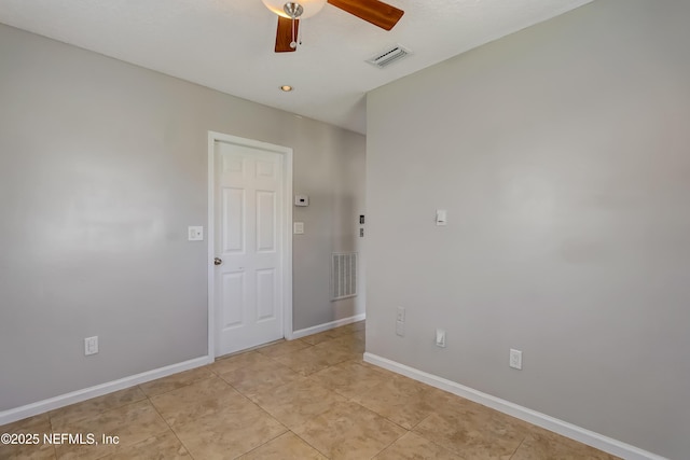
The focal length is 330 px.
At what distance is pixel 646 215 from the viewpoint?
163cm

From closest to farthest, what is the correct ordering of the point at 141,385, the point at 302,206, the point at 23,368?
the point at 23,368, the point at 141,385, the point at 302,206

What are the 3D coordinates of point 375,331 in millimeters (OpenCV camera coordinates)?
(272, 896, 2875)

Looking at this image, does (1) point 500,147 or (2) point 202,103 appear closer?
(1) point 500,147

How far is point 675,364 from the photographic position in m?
1.56

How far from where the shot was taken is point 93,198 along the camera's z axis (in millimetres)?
2277

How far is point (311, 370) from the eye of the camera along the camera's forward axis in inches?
108

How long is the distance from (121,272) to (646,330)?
10.7ft

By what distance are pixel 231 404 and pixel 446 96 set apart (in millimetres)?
2651

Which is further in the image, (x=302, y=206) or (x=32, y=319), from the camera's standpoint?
(x=302, y=206)

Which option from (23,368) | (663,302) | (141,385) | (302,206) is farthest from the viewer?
(302,206)

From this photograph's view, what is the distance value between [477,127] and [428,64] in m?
0.64

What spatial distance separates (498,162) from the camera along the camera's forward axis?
2129 mm

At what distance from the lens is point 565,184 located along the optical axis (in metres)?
1.86

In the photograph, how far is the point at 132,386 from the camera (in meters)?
2.43

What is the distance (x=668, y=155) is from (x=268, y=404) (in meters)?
2.67

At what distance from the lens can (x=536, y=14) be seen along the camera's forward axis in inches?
73.4

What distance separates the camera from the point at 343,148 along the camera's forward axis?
3.95 m

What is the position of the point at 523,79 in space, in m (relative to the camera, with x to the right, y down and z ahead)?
(1.11, -0.94, 2.02)

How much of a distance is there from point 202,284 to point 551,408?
106 inches

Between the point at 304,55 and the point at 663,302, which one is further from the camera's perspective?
the point at 304,55

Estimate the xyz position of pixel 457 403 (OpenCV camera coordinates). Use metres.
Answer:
(0.77, 1.19, 2.22)

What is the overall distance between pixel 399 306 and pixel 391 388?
62 cm
